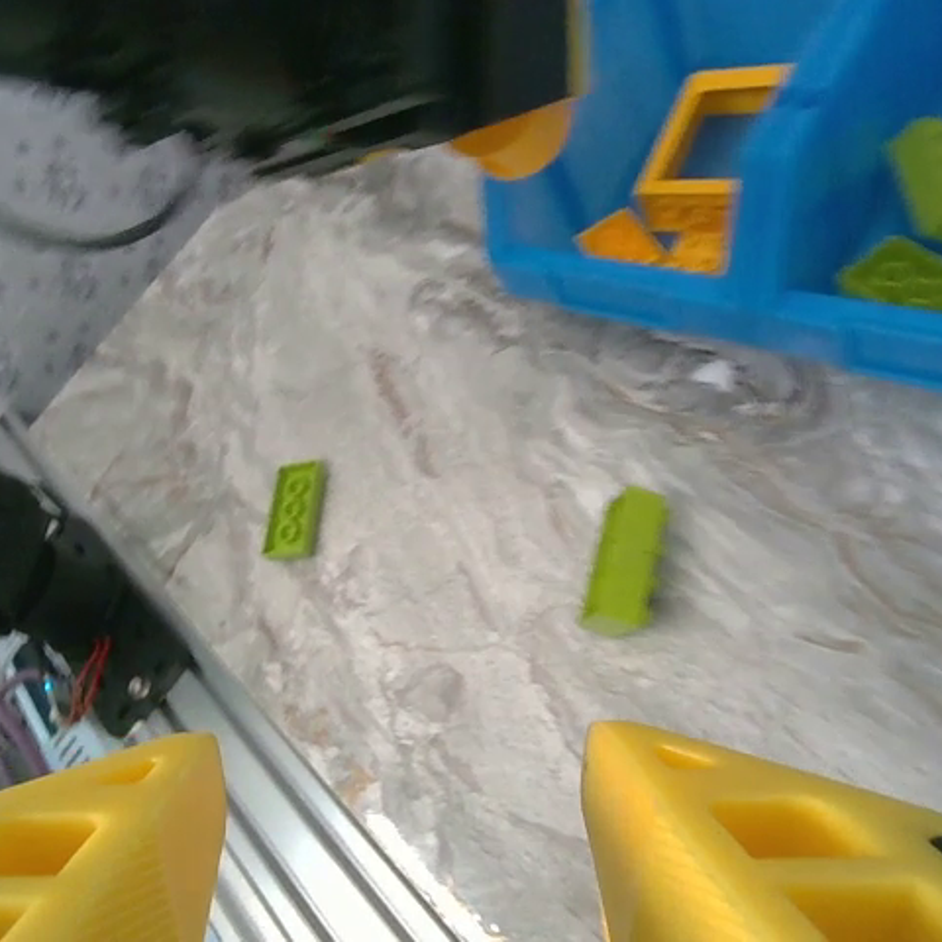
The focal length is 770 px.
From the jaws, how far left or right is the bright blue three-compartment plastic bin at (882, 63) in cm?
Answer:
21.7 cm right
From the jaws, how far left or right is the small green brick at (623, 577) in cm?
Answer:
10.1 cm right
How far does the arm still need to advance before the fingertips are even with the small green brick at (623, 577) in cm?
Answer:
21.5 cm
Compute the distance along the gripper's forward axis from the finger tips to the bright blue three-compartment plastic bin. (in cm)
Answer:
31.2 cm
